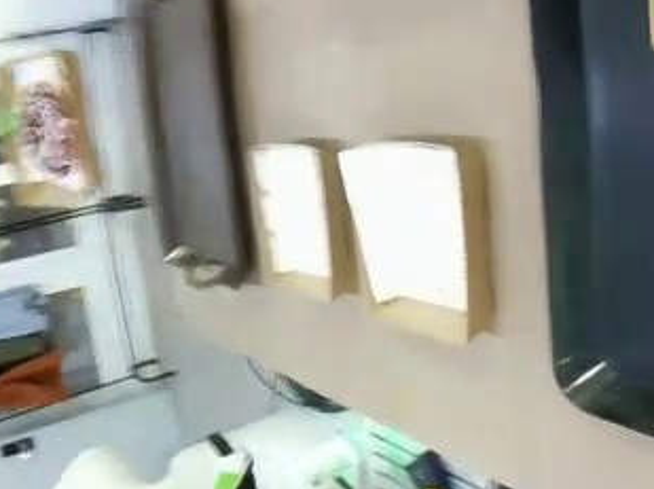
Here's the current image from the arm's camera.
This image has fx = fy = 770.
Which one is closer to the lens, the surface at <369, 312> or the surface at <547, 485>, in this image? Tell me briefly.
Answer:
The surface at <547, 485> sits closer.
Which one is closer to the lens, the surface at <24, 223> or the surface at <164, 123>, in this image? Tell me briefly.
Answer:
The surface at <164, 123> sits closer.
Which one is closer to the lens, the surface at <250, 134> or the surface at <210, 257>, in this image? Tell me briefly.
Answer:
The surface at <250, 134> sits closer.
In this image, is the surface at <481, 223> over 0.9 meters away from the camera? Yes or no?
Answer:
No
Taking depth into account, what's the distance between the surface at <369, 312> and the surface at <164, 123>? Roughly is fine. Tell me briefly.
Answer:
Looks like 0.51 meters.
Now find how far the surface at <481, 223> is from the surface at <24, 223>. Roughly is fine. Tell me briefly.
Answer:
Roughly 3.96 meters.
